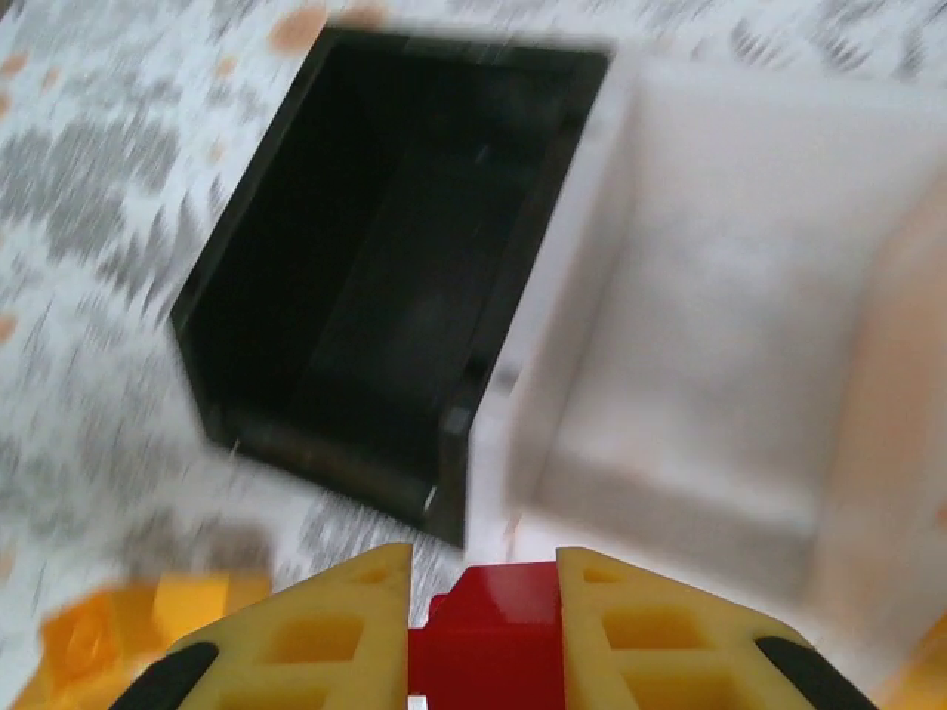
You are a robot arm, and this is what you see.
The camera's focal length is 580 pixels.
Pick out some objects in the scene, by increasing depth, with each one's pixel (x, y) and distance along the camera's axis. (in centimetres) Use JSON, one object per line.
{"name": "yellow block", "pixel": [182, 605], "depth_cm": 21.9}
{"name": "yellow block", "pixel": [243, 592], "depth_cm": 22.4}
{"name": "white plastic box", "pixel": [721, 366], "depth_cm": 22.9}
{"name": "black plastic box", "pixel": [342, 326], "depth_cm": 27.5}

